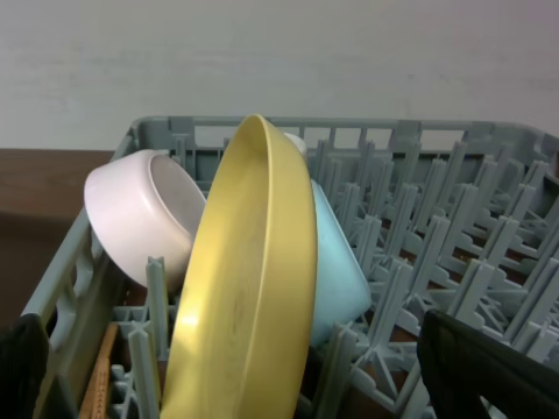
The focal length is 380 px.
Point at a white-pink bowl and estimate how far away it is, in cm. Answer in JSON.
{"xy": [143, 198], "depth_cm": 26.6}
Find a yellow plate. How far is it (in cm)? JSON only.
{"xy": [260, 347], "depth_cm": 9.6}
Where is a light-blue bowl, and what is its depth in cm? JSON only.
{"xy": [342, 291], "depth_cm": 22.3}
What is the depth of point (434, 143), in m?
0.479
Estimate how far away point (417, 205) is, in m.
0.423
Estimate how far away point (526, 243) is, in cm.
40.3
